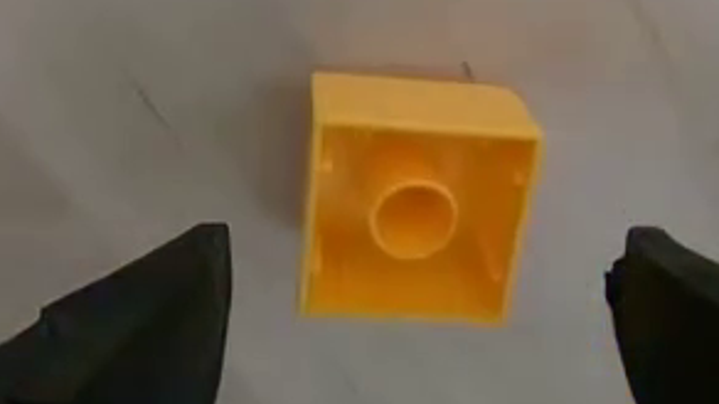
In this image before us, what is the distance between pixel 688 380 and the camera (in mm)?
88

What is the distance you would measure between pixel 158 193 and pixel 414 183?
0.152 feet

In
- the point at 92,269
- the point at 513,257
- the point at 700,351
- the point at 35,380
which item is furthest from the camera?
the point at 92,269

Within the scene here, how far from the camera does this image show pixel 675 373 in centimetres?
9.1

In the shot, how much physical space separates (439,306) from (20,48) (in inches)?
2.92

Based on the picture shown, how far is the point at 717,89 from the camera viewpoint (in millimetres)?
132

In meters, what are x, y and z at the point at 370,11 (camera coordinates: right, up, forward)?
(0.002, 0.030, 0.121)

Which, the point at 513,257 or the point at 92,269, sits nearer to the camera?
the point at 513,257

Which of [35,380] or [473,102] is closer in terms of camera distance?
[35,380]

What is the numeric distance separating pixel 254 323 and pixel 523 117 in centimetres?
6.3

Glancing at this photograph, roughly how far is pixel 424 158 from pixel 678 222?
57mm

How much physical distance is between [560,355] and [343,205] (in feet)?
0.200

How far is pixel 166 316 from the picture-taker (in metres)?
0.077

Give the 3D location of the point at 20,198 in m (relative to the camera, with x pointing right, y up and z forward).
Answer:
(-0.056, 0.001, 0.131)

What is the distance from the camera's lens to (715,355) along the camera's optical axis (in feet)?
0.272

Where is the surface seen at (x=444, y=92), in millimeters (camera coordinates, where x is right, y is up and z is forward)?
(13, 17, 120)

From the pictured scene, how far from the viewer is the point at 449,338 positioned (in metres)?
0.150

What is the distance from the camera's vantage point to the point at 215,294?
94 millimetres

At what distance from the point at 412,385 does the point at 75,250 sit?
0.066 meters

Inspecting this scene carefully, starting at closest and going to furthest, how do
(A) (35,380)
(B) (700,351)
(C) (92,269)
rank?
(A) (35,380)
(B) (700,351)
(C) (92,269)

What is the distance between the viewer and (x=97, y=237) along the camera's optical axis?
0.135 metres

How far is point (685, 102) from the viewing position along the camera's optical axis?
0.132 m

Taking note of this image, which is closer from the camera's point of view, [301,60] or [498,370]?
[301,60]
